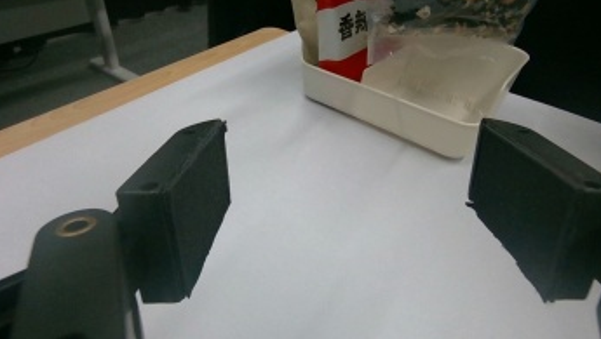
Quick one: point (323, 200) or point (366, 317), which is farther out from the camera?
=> point (323, 200)
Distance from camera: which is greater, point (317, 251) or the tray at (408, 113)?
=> tray at (408, 113)
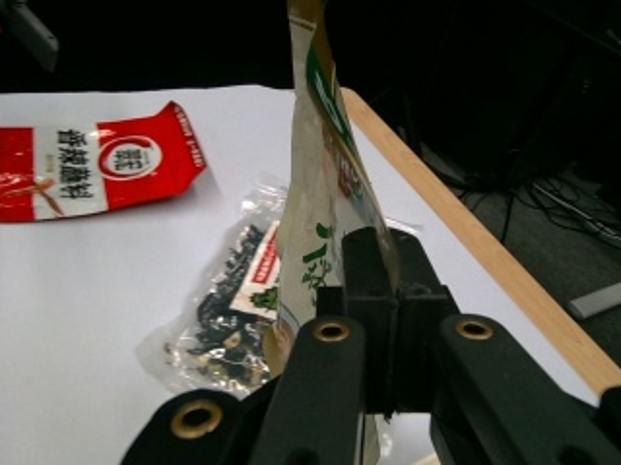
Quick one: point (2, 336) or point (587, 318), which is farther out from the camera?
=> point (587, 318)
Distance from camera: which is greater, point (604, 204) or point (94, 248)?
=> point (604, 204)
